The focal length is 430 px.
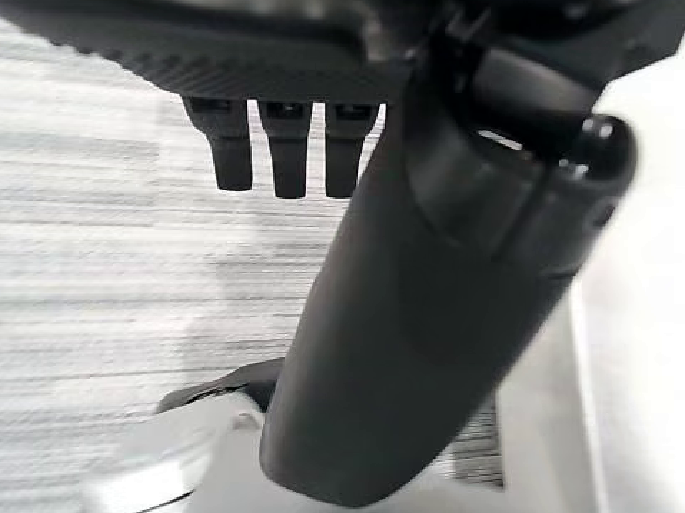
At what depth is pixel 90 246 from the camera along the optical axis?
0.544 m

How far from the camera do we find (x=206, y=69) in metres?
0.065

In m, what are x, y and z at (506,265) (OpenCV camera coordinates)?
(0.025, 0.001, 0.066)

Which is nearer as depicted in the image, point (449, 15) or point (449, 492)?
point (449, 15)

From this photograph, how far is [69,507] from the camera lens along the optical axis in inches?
19.56

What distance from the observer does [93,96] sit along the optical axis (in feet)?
1.897

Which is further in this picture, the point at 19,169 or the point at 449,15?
the point at 19,169

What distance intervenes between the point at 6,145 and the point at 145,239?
213 mm

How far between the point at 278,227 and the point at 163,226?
15.1 cm

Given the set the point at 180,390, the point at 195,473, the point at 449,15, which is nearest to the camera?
the point at 449,15

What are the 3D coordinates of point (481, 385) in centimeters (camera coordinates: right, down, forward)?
(2.6, 2.4, 8.3)

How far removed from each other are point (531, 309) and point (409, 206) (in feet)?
0.088

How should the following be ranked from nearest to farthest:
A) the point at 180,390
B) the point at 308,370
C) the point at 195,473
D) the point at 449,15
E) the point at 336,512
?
1. the point at 449,15
2. the point at 308,370
3. the point at 336,512
4. the point at 195,473
5. the point at 180,390

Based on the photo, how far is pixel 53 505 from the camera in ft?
1.628

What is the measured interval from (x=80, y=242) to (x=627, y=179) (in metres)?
0.610

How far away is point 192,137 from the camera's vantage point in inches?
23.59

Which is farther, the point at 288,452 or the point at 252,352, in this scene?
the point at 252,352

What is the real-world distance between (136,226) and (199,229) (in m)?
0.079

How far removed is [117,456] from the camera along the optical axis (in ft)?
0.857

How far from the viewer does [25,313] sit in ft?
1.699

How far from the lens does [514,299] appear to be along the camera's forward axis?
0.230 feet

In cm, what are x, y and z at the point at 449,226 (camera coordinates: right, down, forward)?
(1.6, -0.4, 6.5)

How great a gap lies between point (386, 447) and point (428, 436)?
0.010 meters
